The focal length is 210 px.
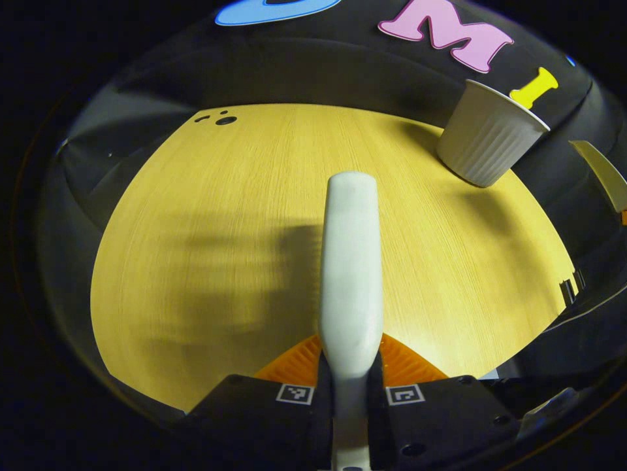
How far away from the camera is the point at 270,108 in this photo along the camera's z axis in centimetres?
45.8

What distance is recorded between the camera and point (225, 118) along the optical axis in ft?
1.371

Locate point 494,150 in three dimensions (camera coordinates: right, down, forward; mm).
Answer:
(328, -190, 250)

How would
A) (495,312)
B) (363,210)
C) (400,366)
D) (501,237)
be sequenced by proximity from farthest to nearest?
(501,237) > (495,312) > (363,210) > (400,366)

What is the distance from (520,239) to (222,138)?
64.6 centimetres

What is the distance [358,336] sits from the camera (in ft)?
0.306

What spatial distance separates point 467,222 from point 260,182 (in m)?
0.330

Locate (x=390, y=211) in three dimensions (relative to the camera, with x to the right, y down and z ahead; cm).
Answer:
(10.5, -3.8, 27.1)

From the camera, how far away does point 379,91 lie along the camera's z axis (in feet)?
1.360

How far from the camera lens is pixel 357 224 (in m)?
0.124

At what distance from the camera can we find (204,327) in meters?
0.165

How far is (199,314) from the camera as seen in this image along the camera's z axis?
6.77 inches

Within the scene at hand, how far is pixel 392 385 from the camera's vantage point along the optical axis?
68 mm

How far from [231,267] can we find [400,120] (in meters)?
0.610

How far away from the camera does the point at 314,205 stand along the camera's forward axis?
0.270m

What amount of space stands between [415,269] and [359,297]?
0.150 metres

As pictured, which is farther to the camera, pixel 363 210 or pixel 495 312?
pixel 495 312

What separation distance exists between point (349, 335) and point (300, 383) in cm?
3.8

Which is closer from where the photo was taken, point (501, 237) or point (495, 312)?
point (495, 312)

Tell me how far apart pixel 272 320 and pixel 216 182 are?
23.0cm

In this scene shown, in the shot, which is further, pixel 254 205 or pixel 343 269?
pixel 254 205

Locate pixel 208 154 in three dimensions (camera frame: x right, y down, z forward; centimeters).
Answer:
(-19.6, -16.3, 32.0)

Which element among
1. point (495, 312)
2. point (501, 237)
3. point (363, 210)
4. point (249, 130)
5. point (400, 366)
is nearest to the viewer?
point (400, 366)
